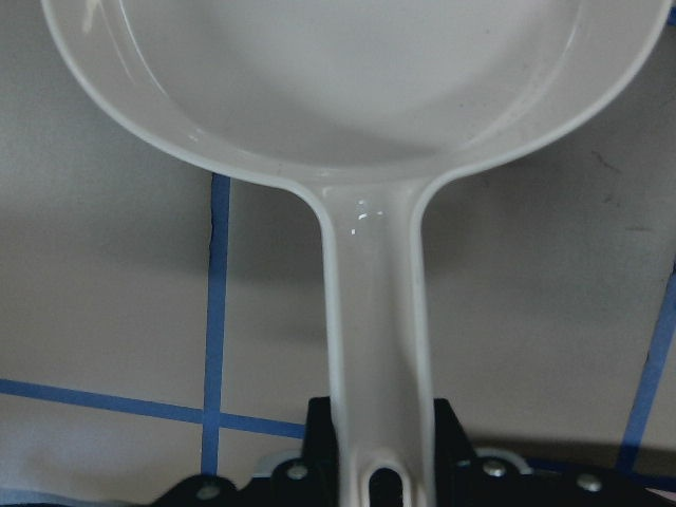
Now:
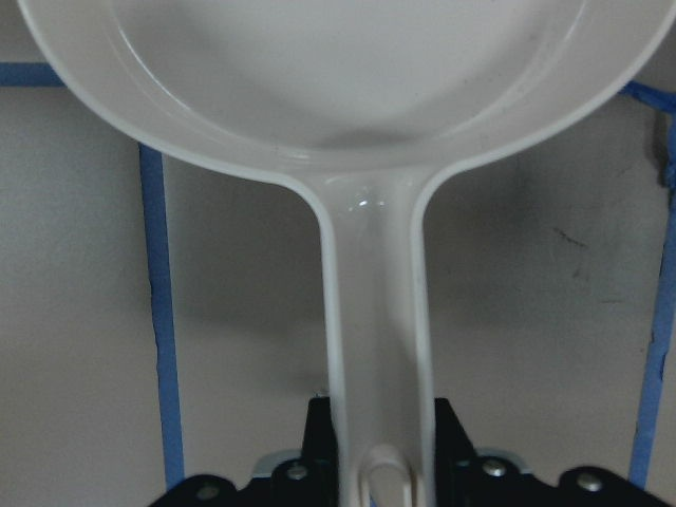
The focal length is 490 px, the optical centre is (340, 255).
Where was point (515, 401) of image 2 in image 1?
[534, 317]
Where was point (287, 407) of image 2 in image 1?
[321, 297]
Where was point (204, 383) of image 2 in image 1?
[248, 267]
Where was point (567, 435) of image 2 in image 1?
[579, 355]
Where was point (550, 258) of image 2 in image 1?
[585, 181]
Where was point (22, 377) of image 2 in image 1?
[86, 243]
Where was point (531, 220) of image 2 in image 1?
[571, 142]
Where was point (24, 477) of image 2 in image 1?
[78, 337]
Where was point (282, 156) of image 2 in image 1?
[347, 44]
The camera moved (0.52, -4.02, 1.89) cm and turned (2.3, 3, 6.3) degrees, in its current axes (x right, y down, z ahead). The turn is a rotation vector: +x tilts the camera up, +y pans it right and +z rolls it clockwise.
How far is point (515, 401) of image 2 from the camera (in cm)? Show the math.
Match in image 1: (534, 317)
Lens distortion: small
Corrected for the turn = (534, 317) rotated by (-2.3, -3, -6.3) degrees = (512, 316)
Shift in y = 316 - 401 = -85 px
Pixels from centre = 316 - 255 = 61 px
Depth = (focal length · move down - pixels from centre · move ahead) / shift = (490 · (-4.02) - 61 · 1.89) / (-85) = (-1969.8 - 115.29) / (-85) = -2085.09 / (-85) = 24.5 cm
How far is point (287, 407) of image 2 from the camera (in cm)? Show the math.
Match in image 1: (321, 297)
Lens distortion: small
Corrected for the turn = (321, 297) rotated by (-2.3, -3, -6.3) degrees = (301, 320)
Shift in y = 320 - 407 = -87 px
Pixels from centre = 320 - 255 = 65 px
Depth = (focal length · move down - pixels from centre · move ahead) / shift = (490 · (-4.02) - 65 · 1.89) / (-87) = (-1969.8 - 122.85) / (-87) = -2092.65 / (-87) = 24.1 cm
